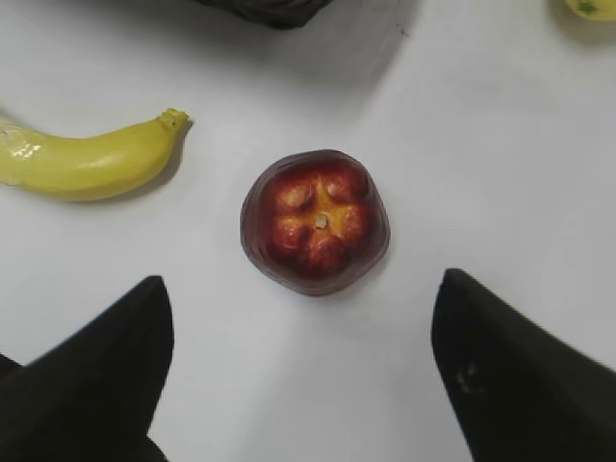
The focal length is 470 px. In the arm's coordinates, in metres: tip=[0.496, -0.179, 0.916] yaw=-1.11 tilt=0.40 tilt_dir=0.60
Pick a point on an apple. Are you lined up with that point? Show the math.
Apple: pixel (315, 223)
Where the gripper would land: (311, 274)
Gap right in the picture: about 0.001 m
Gap up in the picture: about 0.020 m
Picture right, in the arm's axes = (cos(yaw), sin(yaw)) = (cos(-1.11), sin(-1.11)) = (0.445, -0.896)
Picture up, in the arm's axes = (-sin(yaw), cos(yaw)) = (0.896, 0.445)
Move = gap right * picture right + gap up * picture up = 0.001 * (0.445, -0.896) + 0.020 * (0.896, 0.445) = (0.018, 0.008) m
New position = tip + move = (0.496, -0.179) + (0.018, 0.008) = (0.514, -0.171) m
Length of the move = sqrt(0.018^2 + 0.008^2) = 0.01970 m
Lined up (within 0.02 m)? 0.01970 < 0.02, so yes
